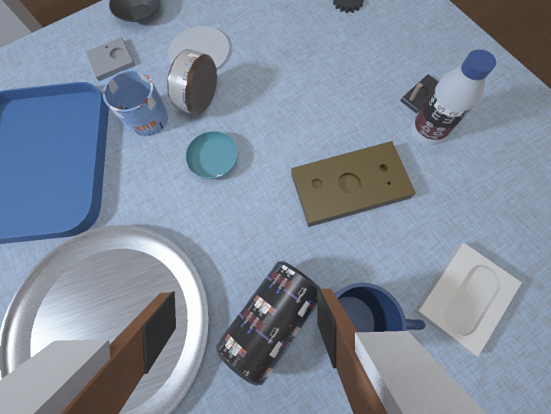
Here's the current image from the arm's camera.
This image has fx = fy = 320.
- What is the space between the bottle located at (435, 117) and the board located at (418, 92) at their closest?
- 0.007 metres.
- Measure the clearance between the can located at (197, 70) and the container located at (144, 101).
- 0.015 metres.
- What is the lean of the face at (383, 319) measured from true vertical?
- 6°.
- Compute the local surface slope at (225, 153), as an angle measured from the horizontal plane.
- 0°.
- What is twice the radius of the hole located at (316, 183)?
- 0.015 metres.
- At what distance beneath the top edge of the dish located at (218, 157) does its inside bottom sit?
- 0.013 metres.
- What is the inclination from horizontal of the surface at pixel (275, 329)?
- 20°.
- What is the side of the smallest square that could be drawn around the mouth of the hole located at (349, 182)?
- 0.030 metres.
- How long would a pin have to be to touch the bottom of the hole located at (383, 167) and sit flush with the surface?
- 0.010 metres.
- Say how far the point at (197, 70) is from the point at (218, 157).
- 0.119 metres.
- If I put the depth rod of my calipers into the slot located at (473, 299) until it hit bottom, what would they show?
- 0.008 metres.
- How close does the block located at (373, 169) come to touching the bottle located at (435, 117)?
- 0.043 metres.
